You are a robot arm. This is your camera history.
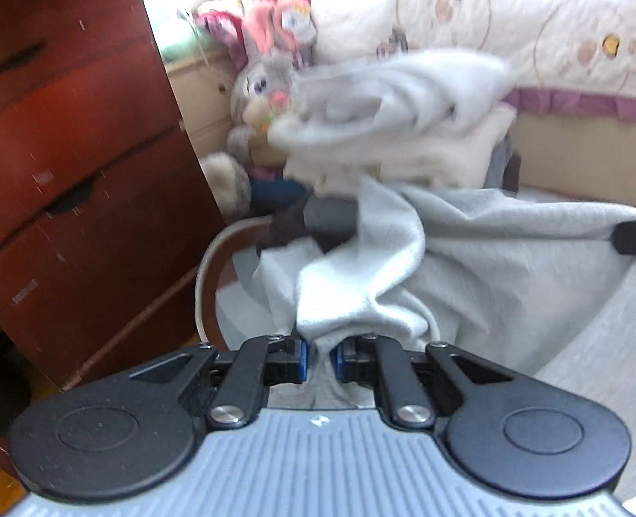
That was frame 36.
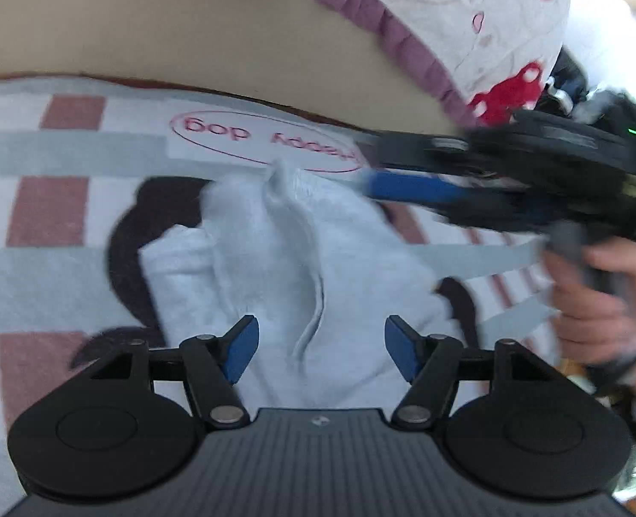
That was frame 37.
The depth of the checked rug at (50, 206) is 7.0 inches.
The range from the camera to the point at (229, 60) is 12.2 inches.
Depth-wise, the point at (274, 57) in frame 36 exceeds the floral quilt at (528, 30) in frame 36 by 8.8 inches.
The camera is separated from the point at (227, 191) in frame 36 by 20.1 inches.
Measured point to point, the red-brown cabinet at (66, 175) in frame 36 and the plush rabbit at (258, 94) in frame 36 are 15.1 inches apart.
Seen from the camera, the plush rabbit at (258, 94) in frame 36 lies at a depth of 21.0 inches.
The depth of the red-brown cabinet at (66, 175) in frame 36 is 10.2 inches.
